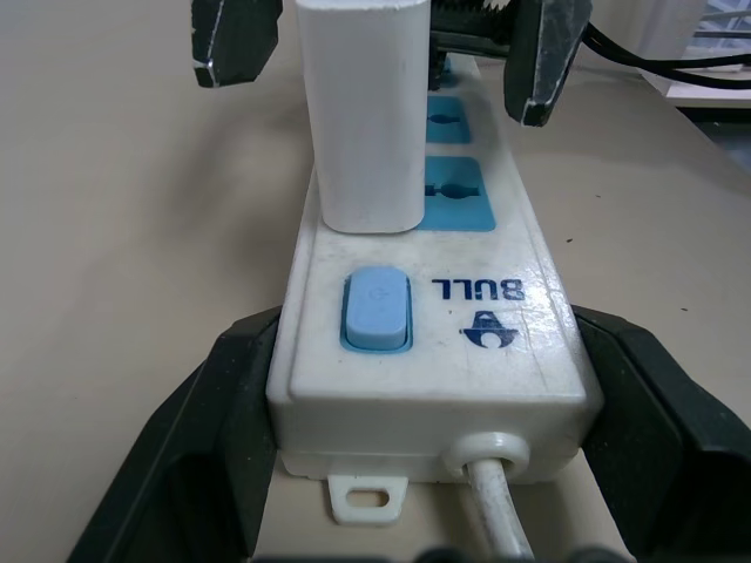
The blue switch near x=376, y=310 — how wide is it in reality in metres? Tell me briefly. About 0.012 m.
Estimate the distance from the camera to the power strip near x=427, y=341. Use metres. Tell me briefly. Around 0.084 m.
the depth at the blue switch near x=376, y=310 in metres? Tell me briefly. It's roughly 0.084 m from the lens.
